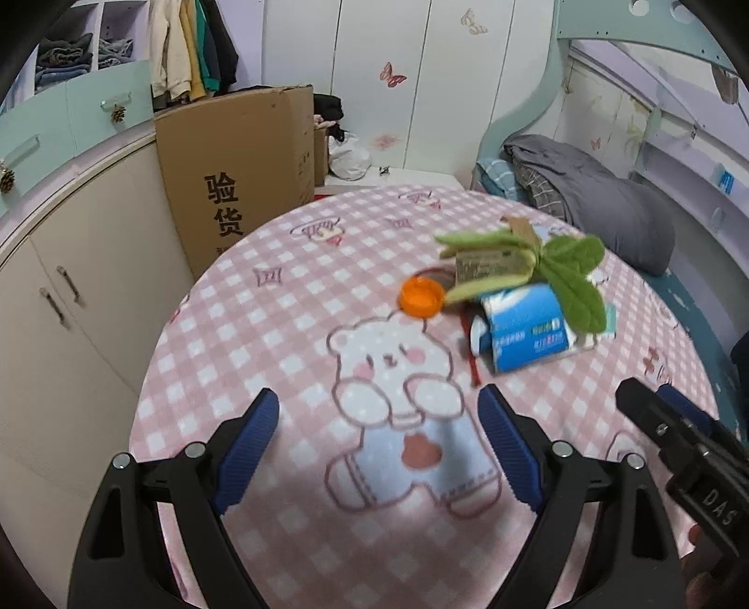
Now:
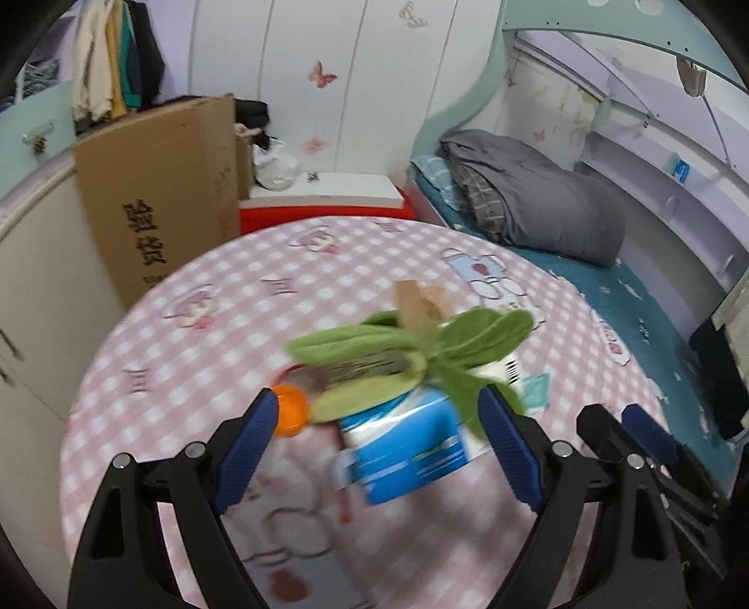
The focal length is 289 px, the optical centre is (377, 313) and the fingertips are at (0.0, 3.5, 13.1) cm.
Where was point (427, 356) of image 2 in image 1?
[537, 254]
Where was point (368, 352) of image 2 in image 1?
[498, 244]
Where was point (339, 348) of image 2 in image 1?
[479, 238]
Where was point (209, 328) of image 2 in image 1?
[340, 244]
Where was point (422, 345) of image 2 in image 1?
[534, 246]
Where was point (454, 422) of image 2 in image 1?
[558, 309]
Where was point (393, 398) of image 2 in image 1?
[513, 285]
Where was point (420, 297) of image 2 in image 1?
[525, 225]
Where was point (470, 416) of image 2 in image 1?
[567, 307]
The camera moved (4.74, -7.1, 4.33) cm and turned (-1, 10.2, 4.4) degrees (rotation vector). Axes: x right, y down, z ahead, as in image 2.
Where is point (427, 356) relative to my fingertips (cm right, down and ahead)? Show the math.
Match in image 1: (537, 254)
Lens distortion: too large to triangulate
Depth by eye ≈ 14.2 cm
Right of the camera = (x - centre x) · depth / focal length = (427 - 377) · 14.2 / 289 = 2.5 cm
Down from the camera = (y - centre y) · depth / focal length = (356 - 313) · 14.2 / 289 = 2.1 cm
From the fingertips = (right, down, depth) - fingertips = (2.5, 2.1, 14.2) - (0.0, 3.5, 13.1) = (2.5, -1.4, 1.1) cm
Between the fingers? maybe
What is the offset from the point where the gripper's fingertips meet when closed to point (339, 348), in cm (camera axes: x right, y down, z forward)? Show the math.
Match in image 1: (479, 238)
Lens distortion: small
Without the rotation = (479, 238) rotated by (1, -10.2, -4.4) degrees = (419, 231)
Disparity in y = 231 - 348 = -117 px
Pixels from centre = 231 - 313 = -82 px
Depth = (focal length · move down - pixels from centre · move ahead) / disparity = (289 · (-7.1) - (-82) · 4.33) / (-117) = (-2051.9 - (-355.06)) / (-117) = -1696.84 / (-117) = 14.5 cm
Right of the camera = (x - centre x) · depth / focal length = (339 - 377) · 14.5 / 289 = -1.9 cm
Down from the camera = (y - centre y) · depth / focal length = (348 - 313) · 14.5 / 289 = 1.8 cm
From the fingertips = (right, down, depth) - fingertips = (-1.9, 1.8, 14.5) - (0.0, 3.5, 13.1) = (-1.9, -1.7, 1.4) cm
Between the fingers? no
